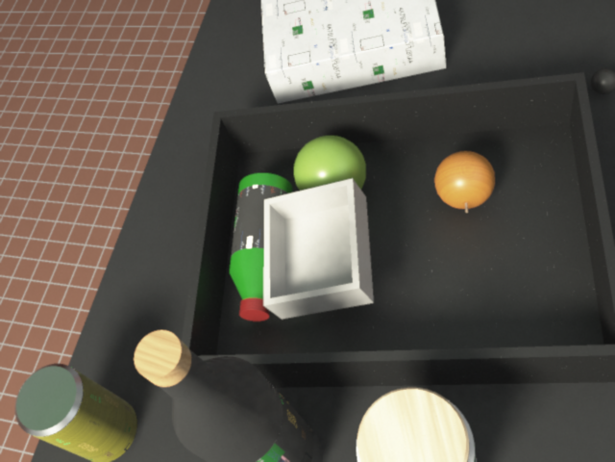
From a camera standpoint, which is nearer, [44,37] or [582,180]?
[582,180]

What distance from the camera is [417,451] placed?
1.696 feet

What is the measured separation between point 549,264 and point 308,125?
30.2 cm

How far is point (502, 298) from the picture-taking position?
70.7cm

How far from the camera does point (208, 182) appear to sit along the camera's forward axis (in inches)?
30.26

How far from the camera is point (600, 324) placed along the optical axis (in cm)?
67.3

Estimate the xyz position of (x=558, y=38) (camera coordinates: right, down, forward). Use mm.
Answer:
(299, -230, 850)

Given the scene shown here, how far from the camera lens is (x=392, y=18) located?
0.846m

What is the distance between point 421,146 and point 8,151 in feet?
5.282

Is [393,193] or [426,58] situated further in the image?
[426,58]

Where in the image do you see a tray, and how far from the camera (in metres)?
(317,250), 0.717 metres

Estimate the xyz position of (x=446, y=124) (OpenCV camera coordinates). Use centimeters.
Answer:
(15.6, -11.9, 79.9)

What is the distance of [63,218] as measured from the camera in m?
1.901

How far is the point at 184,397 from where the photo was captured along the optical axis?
0.454m

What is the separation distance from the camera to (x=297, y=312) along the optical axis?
689mm

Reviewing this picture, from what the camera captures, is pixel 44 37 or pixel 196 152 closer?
pixel 196 152

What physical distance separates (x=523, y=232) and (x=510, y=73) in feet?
0.704

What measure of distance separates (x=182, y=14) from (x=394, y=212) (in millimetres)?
1615
